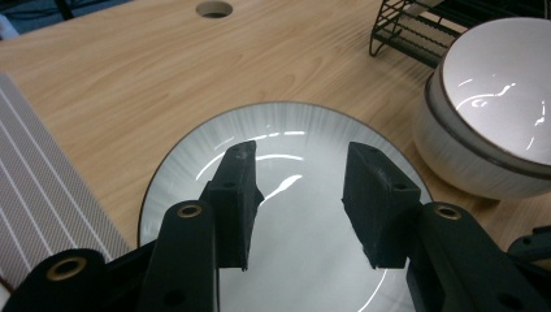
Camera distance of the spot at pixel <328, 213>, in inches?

8.0

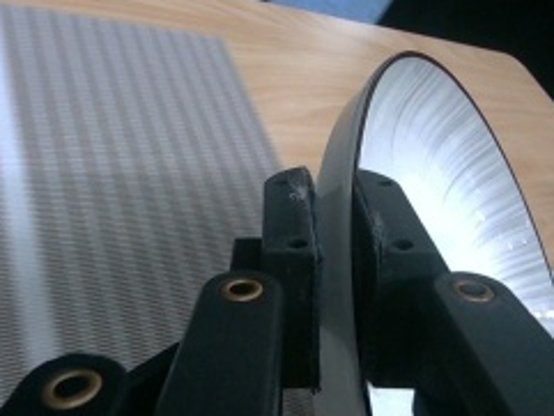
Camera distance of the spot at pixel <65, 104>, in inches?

10.6

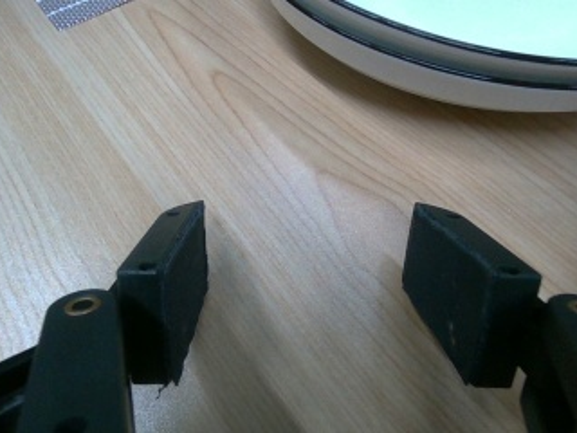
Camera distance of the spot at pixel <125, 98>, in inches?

5.5

